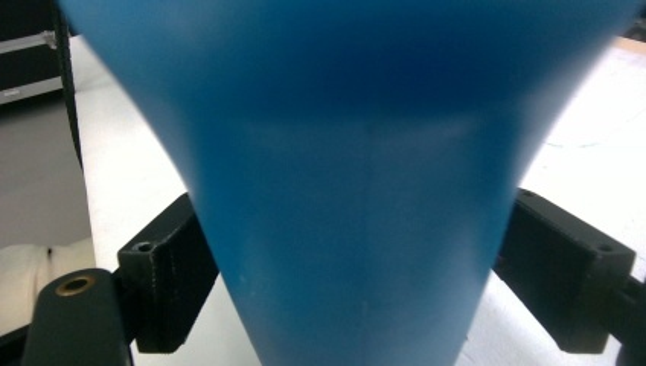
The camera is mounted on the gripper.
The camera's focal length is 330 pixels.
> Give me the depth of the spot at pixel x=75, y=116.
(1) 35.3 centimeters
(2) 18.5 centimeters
(1) 35.3 centimeters
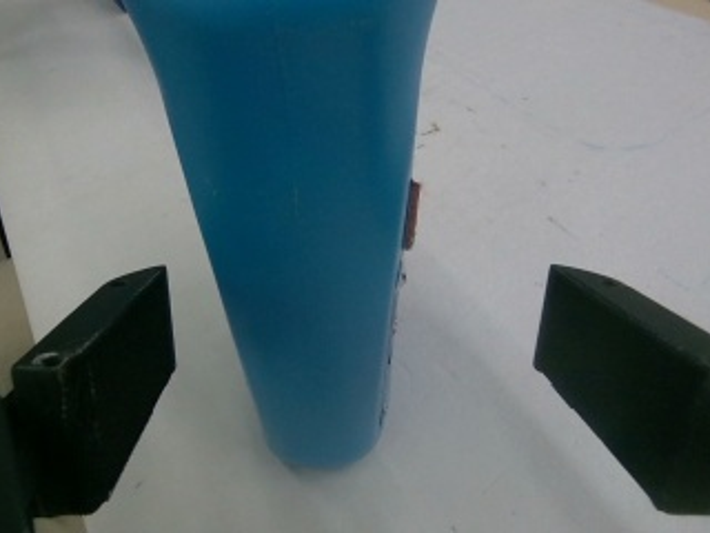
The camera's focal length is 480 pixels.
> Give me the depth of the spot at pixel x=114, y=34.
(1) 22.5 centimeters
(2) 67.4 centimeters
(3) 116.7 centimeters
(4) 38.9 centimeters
(4) 38.9 centimeters
